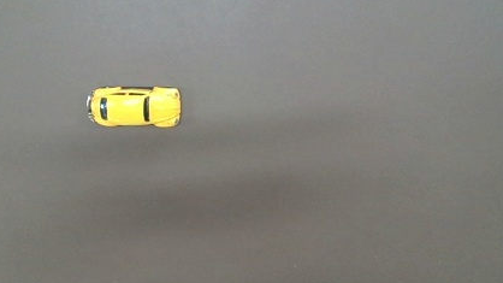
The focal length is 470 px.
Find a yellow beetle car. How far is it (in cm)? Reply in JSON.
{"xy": [118, 106], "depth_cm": 53.6}
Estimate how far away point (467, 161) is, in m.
0.59
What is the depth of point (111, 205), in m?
0.59
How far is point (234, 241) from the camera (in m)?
0.60
